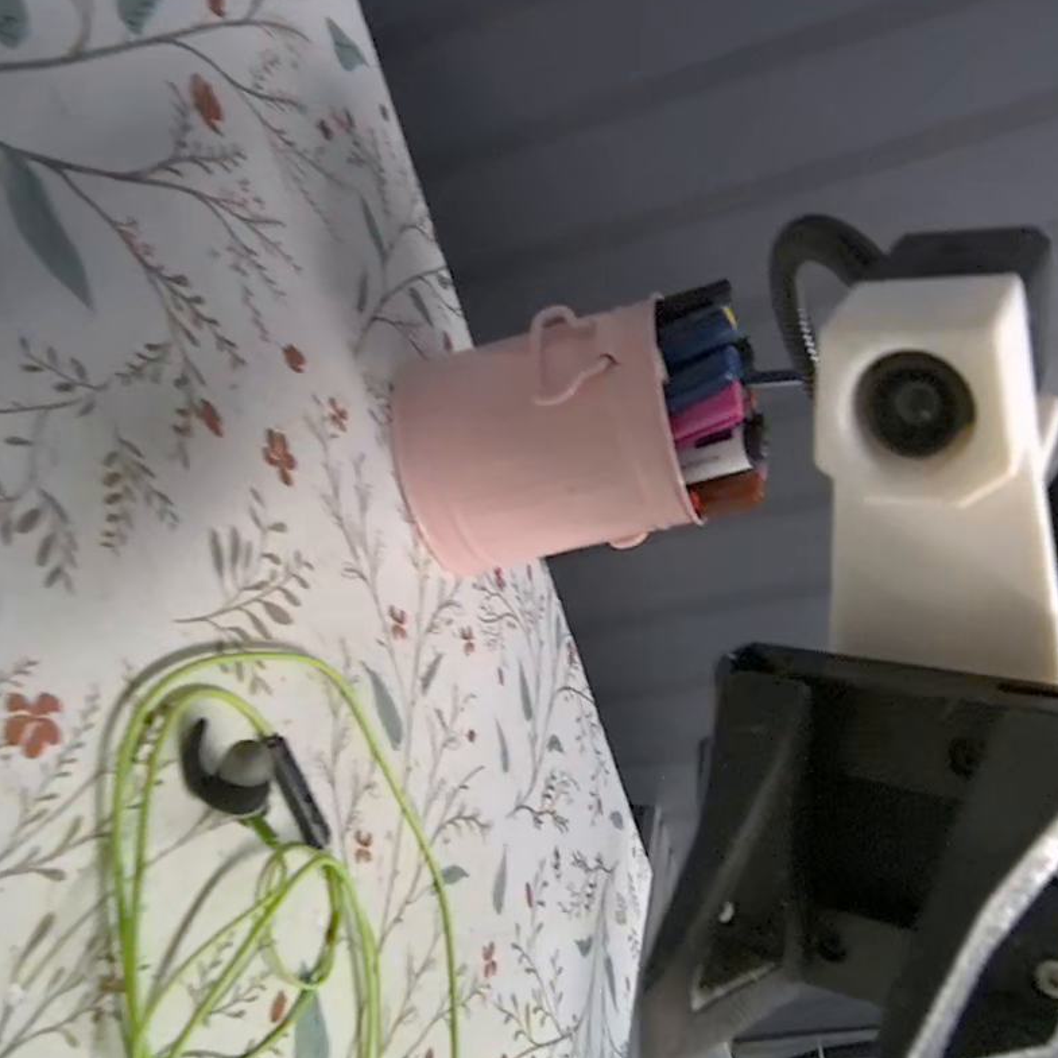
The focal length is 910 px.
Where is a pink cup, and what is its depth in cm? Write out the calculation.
Location: (534, 431)
Opposite edges: (398, 465), (664, 411)
Span in pixels = sqrt((664 - 398)**2 + (465 - 411)**2) = 271 px
Actual span ~ 11.4 cm
Distance = focal length * actual span / span in pixels = 910 * 11.4 / 271 = 38.3 cm
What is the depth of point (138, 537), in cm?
23.3
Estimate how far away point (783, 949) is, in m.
0.188
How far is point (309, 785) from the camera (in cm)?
27.8
